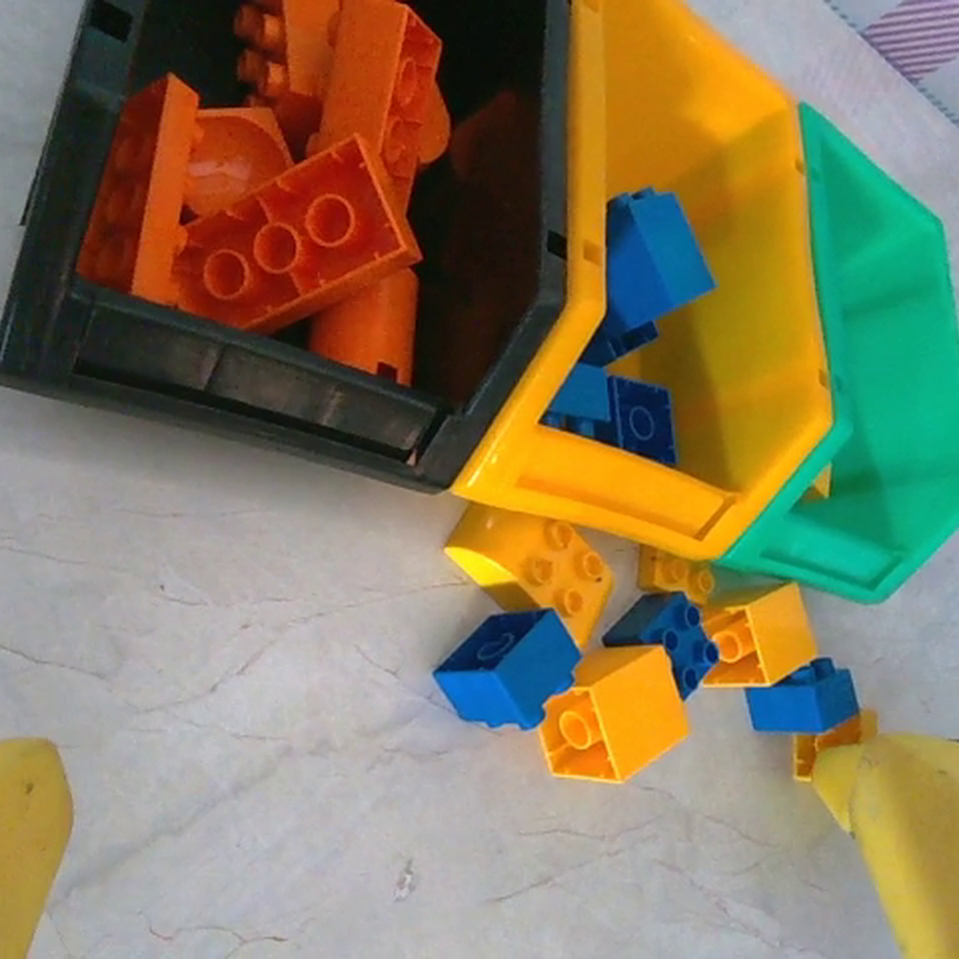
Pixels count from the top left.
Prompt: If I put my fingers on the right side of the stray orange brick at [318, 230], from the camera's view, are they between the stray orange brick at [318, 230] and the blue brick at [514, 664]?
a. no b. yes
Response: b.

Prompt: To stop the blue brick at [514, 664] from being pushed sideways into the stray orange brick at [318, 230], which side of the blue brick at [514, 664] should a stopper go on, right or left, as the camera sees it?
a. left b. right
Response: a.

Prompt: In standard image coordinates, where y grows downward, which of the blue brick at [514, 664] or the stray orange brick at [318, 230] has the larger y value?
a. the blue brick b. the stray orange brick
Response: a.

